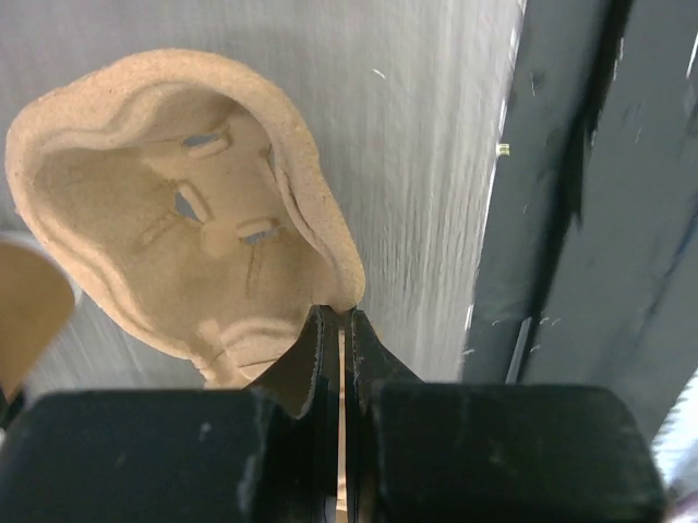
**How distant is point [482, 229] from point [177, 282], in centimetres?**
About 15.1 centimetres

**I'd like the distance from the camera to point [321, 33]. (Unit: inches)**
About 7.2 inches

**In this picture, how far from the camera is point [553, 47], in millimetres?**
About 184 millimetres

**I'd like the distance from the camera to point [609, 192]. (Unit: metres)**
About 0.208 metres

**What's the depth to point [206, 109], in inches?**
About 5.1 inches

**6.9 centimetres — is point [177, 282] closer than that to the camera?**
No

